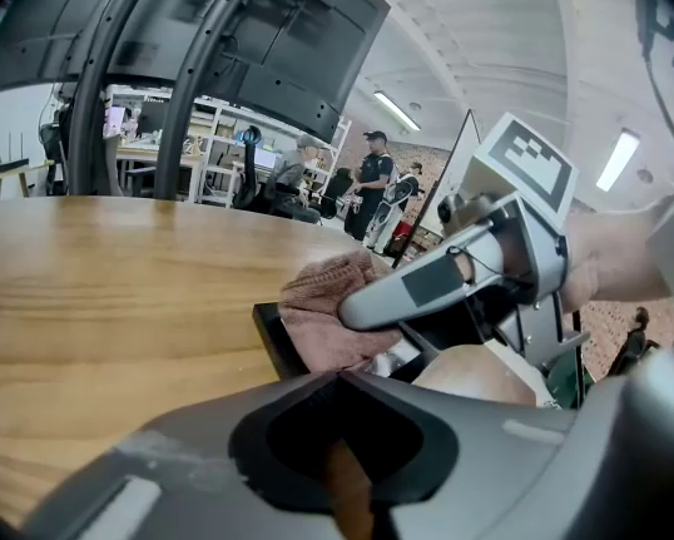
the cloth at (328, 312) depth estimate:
12 centimeters.
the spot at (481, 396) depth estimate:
16 centimeters.
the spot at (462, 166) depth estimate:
117 centimeters.
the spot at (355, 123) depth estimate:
339 centimeters.
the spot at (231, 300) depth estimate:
15 centimeters.
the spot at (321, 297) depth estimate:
12 centimeters.
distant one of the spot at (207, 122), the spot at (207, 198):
The spot at (207, 198).
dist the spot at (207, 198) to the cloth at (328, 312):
314 centimeters.
